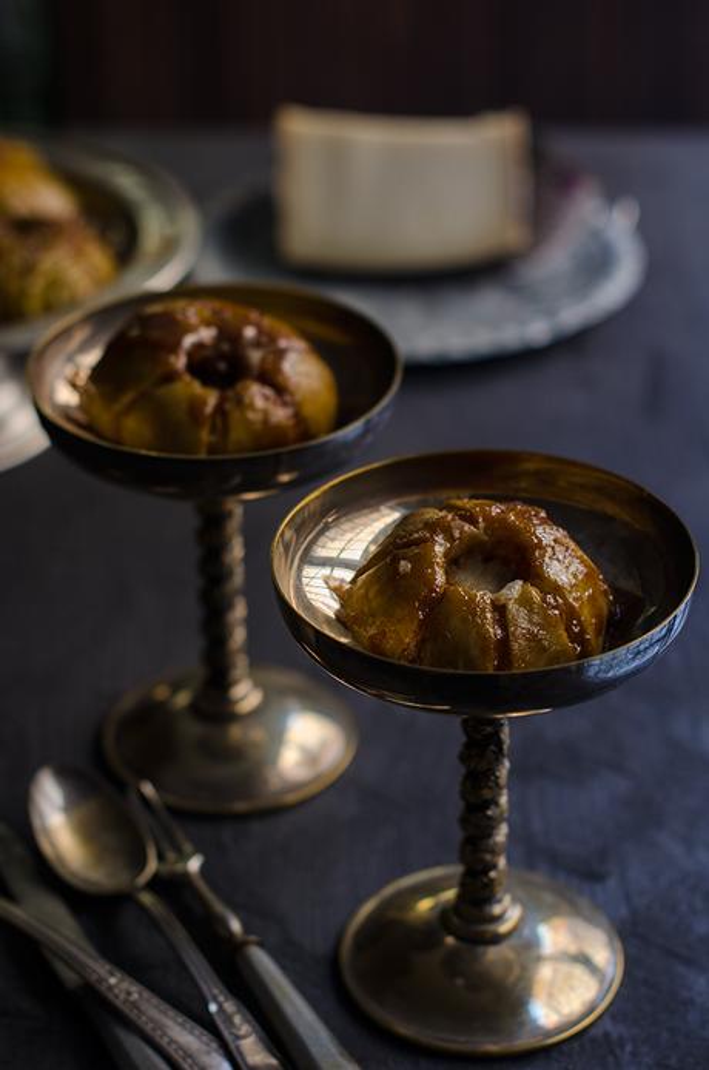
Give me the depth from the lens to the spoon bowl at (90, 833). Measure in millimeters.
676
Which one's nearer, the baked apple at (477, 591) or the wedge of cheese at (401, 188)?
baked apple
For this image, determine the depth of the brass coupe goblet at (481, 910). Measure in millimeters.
638
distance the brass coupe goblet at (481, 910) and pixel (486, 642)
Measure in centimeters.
10.3
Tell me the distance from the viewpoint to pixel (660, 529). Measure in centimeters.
60.4
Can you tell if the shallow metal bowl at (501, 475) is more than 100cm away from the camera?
no
